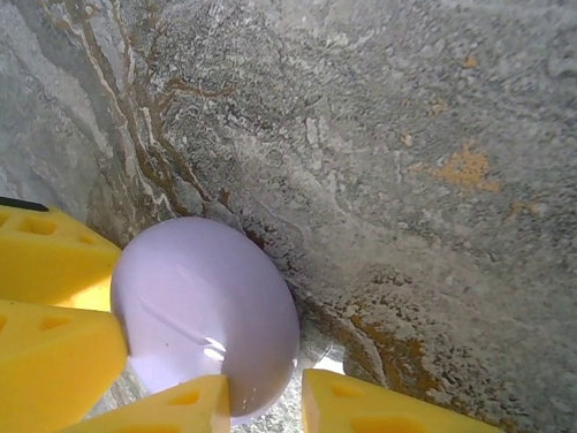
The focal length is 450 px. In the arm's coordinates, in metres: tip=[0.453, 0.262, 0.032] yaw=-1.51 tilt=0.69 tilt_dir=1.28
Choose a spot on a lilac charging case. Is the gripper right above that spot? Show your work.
Lilac charging case: pixel (202, 301)
Spot straight below the gripper: (265, 391)
Gap right in the image ≈ -0.011 m
Gap up in the image ≈ 0.021 m
Image right, in the arm's axes = (cos(yaw), sin(yaw)) = (cos(-1.51), sin(-1.51)) = (0.061, -0.998)
Image up, in the arm's axes = (-sin(yaw), cos(yaw)) = (0.998, 0.061)
Move = gap right × image right + gap up × image up = -0.011 × (0.061, -0.998) + 0.021 × (0.998, 0.061) = (0.020, 0.012) m
Target = tip + move = (0.453, 0.262) + (0.020, 0.012) = (0.473, 0.274) m
Distance to move = √(0.020² + 0.012²) = 0.023 m
Lined up (within 0.02 m)? 0.023 ≥ 0.02, so no
